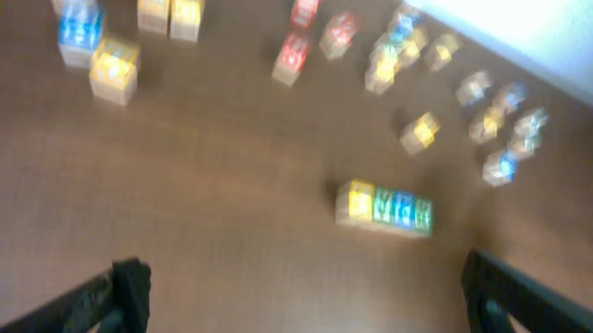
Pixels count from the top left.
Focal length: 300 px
(1) How far left/right must the TCP travel to sit in line with the yellow block @ (361, 193), in cm? Answer in a sentence.
Solution: In the left-right direction, the yellow block @ (361, 193) is displaced from the claw by 7.2 cm to the right.
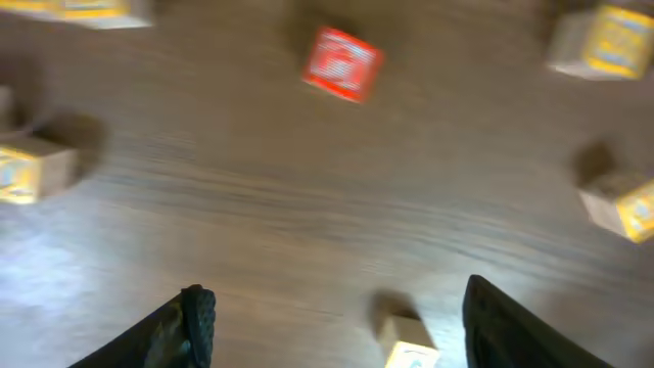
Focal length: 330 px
(2) How far left/right must the TCP travel to sit in line with the yellow block @ (618, 46), in cm? Answer in a sentence.
Solution: In the left-right direction, the yellow block @ (618, 46) is displaced from the claw by 16.5 cm to the right.
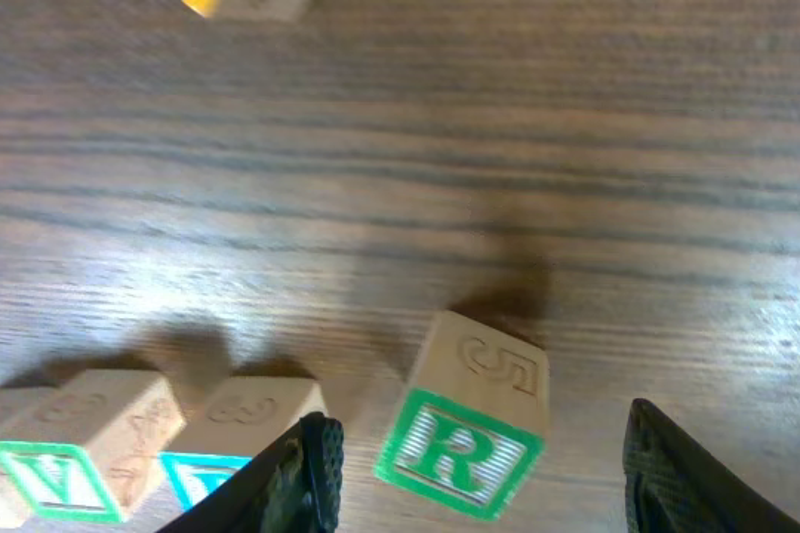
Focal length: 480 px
(3) How far left/right must the TCP travel to sit in line with the green block @ (457, 458), in cm? Answer in a sentence.
Solution: In the left-right direction, the green block @ (457, 458) is displaced from the claw by 0.1 cm to the left.
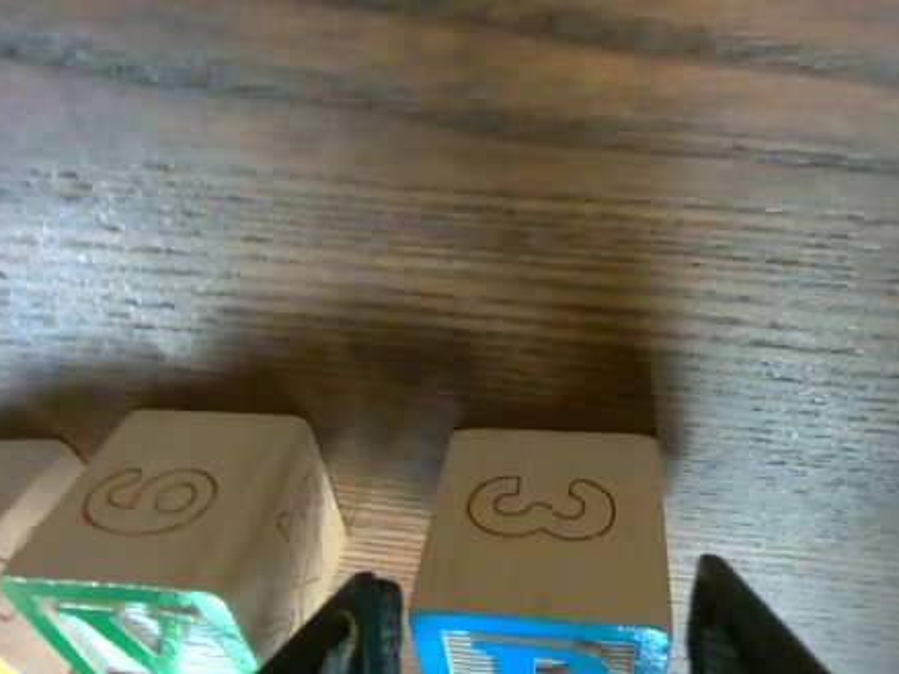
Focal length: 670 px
(4) How far left/right must the TCP travel to sit in line with the green block @ (152, 640), in cm? Answer in a sentence.
Solution: In the left-right direction, the green block @ (152, 640) is displaced from the claw by 4.7 cm to the left.
